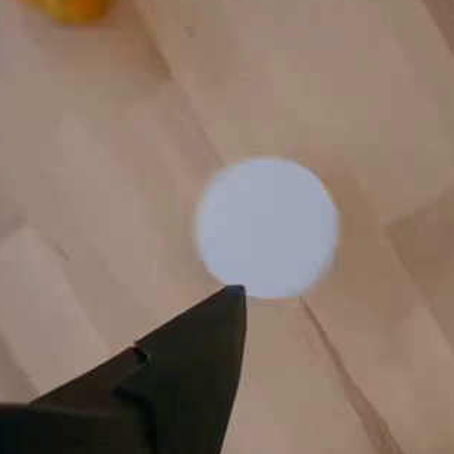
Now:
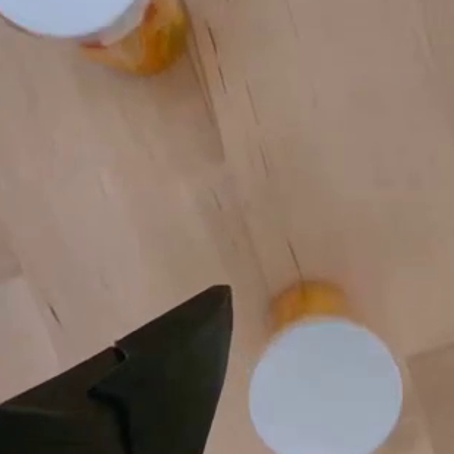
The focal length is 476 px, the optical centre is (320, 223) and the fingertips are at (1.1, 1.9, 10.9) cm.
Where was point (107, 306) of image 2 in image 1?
[109, 243]
